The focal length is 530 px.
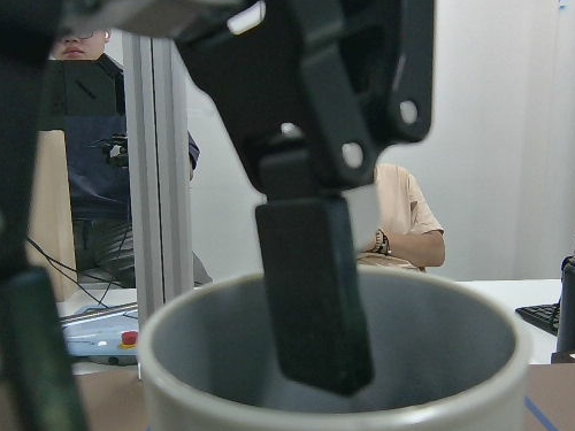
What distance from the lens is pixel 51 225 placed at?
1220 mm

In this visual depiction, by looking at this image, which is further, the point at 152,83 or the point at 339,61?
the point at 152,83

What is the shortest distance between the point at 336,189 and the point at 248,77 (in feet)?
0.125

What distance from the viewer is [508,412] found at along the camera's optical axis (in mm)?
99

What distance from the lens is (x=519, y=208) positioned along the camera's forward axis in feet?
8.744

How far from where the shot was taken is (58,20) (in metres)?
0.087

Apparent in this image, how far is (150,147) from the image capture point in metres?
0.569

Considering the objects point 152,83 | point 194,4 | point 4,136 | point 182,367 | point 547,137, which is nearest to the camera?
point 4,136

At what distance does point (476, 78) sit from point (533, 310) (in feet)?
5.542

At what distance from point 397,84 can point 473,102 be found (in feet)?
8.562

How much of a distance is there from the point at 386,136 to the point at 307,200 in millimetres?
27

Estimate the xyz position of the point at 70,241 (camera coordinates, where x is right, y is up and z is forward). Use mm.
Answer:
(-524, -64, 1283)

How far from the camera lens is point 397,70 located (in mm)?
136

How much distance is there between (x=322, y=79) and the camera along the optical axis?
0.127 meters

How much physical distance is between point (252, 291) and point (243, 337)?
14 millimetres

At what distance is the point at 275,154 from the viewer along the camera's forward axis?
0.141 m

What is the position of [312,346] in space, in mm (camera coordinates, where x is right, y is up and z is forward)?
(6, -32, 130)

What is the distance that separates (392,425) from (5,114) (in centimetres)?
7.9

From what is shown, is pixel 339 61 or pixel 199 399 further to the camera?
pixel 339 61

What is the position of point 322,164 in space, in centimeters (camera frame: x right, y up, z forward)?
(0.8, 1.2, 12.9)

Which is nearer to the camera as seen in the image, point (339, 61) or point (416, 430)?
point (416, 430)

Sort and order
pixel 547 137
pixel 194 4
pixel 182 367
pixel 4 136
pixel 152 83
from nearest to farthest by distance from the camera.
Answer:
1. pixel 4 136
2. pixel 194 4
3. pixel 182 367
4. pixel 152 83
5. pixel 547 137

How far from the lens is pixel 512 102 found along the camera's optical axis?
2544mm
